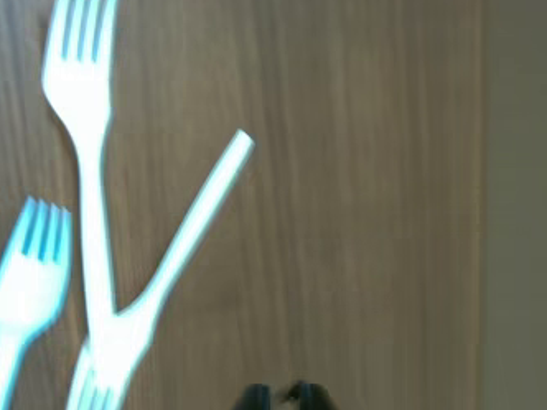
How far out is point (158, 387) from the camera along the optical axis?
0.260 meters

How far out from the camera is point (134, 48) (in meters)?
0.243

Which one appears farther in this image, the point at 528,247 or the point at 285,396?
the point at 528,247

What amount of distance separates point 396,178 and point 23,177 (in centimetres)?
25.3

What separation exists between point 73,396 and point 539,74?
16.18 inches

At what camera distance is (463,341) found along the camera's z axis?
1.538 ft

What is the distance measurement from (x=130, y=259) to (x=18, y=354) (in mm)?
60

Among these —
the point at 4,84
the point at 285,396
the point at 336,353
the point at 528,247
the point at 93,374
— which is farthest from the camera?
the point at 528,247

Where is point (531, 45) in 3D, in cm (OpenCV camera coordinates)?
(21.2, -13.1, 43.4)

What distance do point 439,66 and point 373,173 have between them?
11.7 cm

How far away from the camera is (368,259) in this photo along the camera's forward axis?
1.205 ft

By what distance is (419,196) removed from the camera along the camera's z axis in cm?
40.5

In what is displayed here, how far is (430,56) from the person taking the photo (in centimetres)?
40.7

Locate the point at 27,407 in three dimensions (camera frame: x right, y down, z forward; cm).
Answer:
(-10.1, 8.3, 21.8)

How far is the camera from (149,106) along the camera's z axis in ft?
0.819

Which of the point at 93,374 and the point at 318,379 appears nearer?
the point at 93,374

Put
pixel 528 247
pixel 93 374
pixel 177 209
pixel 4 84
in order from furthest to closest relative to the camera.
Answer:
pixel 528 247 → pixel 177 209 → pixel 93 374 → pixel 4 84

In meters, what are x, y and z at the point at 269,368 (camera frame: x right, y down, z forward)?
(-0.002, 0.095, 0.309)

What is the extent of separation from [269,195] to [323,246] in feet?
0.185

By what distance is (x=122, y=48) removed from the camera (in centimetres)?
24.0

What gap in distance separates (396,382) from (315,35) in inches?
10.14

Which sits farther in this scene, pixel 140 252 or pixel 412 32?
pixel 412 32

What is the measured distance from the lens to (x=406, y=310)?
0.403 m
